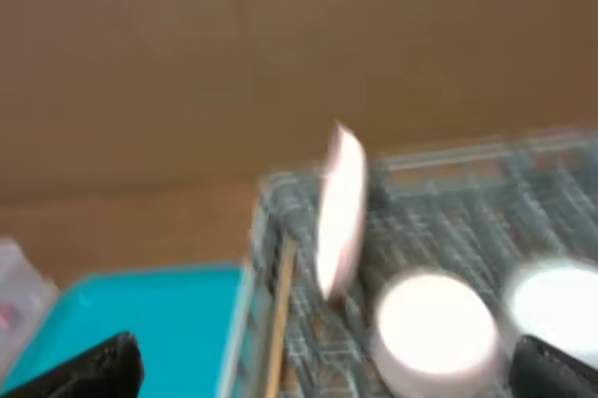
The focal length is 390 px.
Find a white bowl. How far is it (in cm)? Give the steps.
Location: (437, 355)
Endpoints: (373, 357), (497, 329)
Apparent size = √((497 − 373)² + (357 − 329)²) = 127 px
Physical size ≈ 11.3 cm
Depth = focal length × physical size / apparent size = 390 × 11.3 / 127 = 34.7 cm
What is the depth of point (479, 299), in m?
0.350
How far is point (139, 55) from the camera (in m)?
0.587
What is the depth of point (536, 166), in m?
0.506
